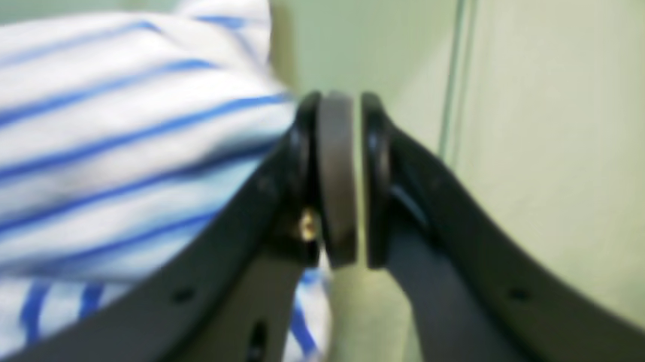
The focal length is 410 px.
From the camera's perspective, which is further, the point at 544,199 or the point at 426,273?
the point at 544,199

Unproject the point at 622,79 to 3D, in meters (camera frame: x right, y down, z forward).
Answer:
(0.134, -0.045, 0.170)

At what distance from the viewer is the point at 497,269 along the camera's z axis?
0.205 ft

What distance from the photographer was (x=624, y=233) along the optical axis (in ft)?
0.54

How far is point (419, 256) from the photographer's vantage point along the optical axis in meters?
0.08

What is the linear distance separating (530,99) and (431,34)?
0.170ft

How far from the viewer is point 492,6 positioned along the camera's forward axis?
175mm

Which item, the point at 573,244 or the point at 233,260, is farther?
the point at 573,244

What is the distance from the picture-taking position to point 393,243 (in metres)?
0.10

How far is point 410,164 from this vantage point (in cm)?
8.9

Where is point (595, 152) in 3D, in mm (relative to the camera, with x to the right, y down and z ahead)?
(118, -12, 168)

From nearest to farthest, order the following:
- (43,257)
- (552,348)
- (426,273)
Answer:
(552,348)
(426,273)
(43,257)

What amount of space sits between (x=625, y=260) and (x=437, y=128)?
0.315ft

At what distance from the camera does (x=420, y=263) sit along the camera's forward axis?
0.270ft

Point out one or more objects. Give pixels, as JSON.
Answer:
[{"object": "t-shirt", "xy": [60, 131]}]

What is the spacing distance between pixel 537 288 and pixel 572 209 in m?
0.13

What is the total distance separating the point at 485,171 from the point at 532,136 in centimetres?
2.7

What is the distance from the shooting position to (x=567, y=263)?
6.51 inches
